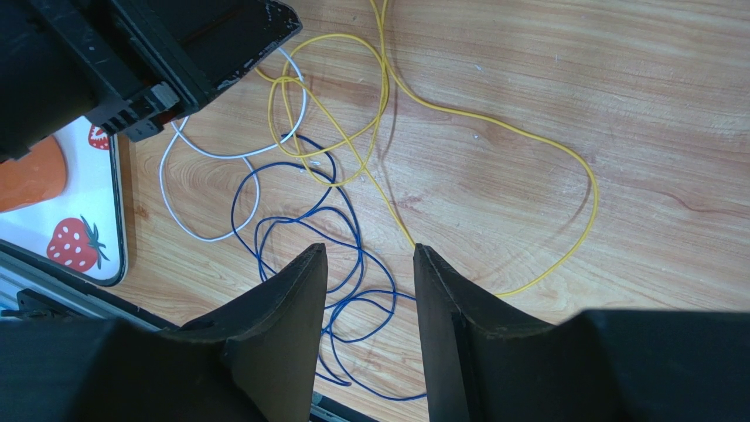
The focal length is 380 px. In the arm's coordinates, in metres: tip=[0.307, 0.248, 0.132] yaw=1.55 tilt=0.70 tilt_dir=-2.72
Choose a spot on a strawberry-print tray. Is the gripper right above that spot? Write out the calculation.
Strawberry-print tray: pixel (66, 232)
Where the gripper would land: (429, 192)
Offset right in the picture: about -0.392 m
Offset up in the picture: about -0.069 m
Picture right, in the arm's axes = (cos(yaw), sin(yaw)) = (cos(1.55), sin(1.55)) = (0.021, 1.000)
Picture up, in the arm's axes = (-sin(yaw), cos(yaw)) = (-1.000, 0.021)
Move = offset right * picture right + offset up * picture up = -0.392 * (0.021, 1.000) + (-0.069) * (-1.000, 0.021) = (0.061, -0.393) m
Target = tip + move = (0.307, 0.248) + (0.061, -0.393) = (0.368, -0.145) m
Distance to move = sqrt(0.061^2 + (-0.393)^2) = 0.398 m
Lined up (within 0.02 m)? 0.398 >= 0.02, so no
